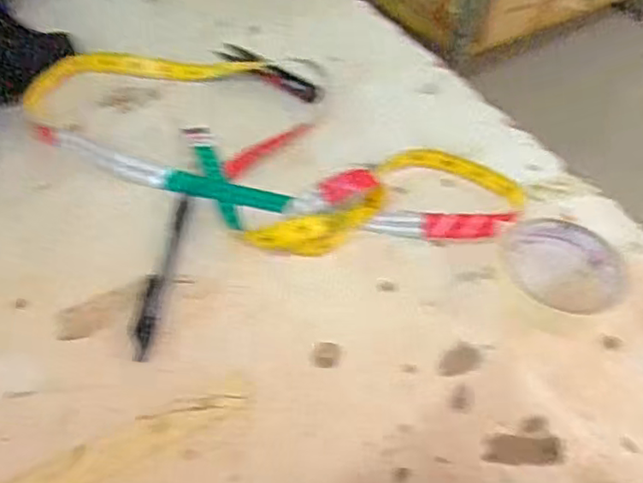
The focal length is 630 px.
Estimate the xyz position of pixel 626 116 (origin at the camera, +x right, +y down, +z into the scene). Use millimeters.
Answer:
(818, -334, 1701)

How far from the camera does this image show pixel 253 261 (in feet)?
1.42

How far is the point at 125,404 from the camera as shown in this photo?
0.37 meters

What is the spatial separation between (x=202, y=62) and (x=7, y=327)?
30.2 centimetres

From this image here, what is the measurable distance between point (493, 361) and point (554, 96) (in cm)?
152.3

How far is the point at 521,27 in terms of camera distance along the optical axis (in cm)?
170.7

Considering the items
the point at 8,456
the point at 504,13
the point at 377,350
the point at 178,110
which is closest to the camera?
the point at 8,456

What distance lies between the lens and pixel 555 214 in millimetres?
481

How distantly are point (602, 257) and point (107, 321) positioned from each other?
1.111 ft

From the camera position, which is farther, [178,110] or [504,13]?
[504,13]

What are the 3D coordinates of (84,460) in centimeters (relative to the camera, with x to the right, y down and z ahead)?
(-12.8, 11.8, 34.3)

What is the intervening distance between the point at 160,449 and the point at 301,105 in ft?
1.04

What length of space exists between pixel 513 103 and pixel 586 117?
7.96 inches

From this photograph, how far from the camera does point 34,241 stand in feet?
1.44

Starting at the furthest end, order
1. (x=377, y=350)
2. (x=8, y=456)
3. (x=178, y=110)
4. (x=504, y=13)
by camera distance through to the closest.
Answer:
(x=504, y=13) > (x=178, y=110) > (x=377, y=350) > (x=8, y=456)

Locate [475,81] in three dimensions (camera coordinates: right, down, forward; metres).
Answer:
(0.424, -0.438, 1.739)

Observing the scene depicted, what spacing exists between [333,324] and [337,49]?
29.8 centimetres

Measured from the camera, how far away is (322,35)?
0.61m

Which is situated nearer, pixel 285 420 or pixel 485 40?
pixel 285 420

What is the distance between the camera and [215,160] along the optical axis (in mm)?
483

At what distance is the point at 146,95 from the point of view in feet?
1.78

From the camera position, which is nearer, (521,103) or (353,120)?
(353,120)

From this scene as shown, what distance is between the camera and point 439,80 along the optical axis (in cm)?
58.5
